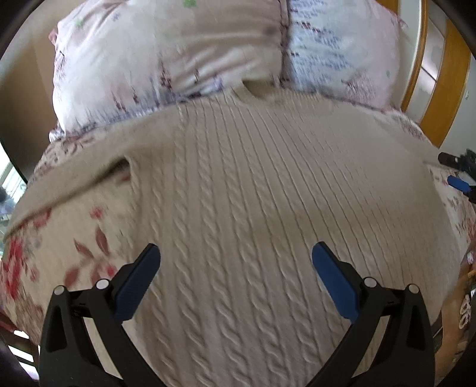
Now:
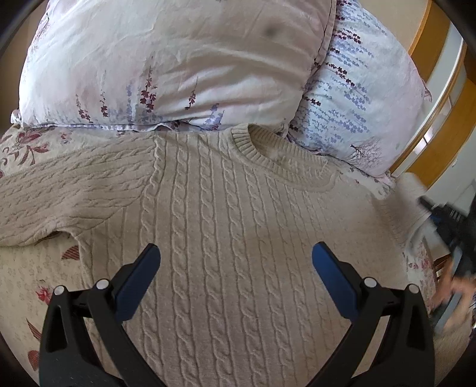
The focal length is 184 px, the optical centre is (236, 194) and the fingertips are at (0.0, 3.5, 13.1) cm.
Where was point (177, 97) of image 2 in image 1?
[186, 76]
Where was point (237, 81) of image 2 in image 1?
[224, 54]
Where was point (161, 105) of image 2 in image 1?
[176, 84]
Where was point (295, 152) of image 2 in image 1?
[290, 95]
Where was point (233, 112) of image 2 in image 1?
[228, 75]
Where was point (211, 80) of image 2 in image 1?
[205, 58]
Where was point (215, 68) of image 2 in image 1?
[205, 49]
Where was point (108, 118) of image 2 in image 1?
[140, 104]
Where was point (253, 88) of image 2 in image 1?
[237, 55]
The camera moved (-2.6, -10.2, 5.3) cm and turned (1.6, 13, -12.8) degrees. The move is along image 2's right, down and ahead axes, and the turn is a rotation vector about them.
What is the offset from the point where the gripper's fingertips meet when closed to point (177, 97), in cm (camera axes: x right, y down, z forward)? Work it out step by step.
In image 1: (186, 76)
Lens distortion: too large to triangulate
Estimated depth ≈ 19.4 cm
Right of the camera ≈ -7.2 cm
Down from the camera ≈ -11.9 cm
Offset = (right, down, depth) - fingertips = (-7.2, -11.9, 19.4) - (0.0, 3.5, 13.1) = (-7.2, -15.4, 6.3) cm
Would closing now pinch that exact spot? no
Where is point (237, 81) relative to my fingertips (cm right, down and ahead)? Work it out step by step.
In image 1: (224, 54)
Lens distortion: too large to triangulate
Estimated depth ≈ 20.3 cm
Right of the camera ≈ 0.1 cm
Down from the camera ≈ -14.5 cm
Offset = (right, down, depth) - fingertips = (0.1, -14.5, 20.3) - (0.0, 3.5, 13.1) = (0.1, -18.0, 7.2) cm
Would closing now pinch that exact spot? no
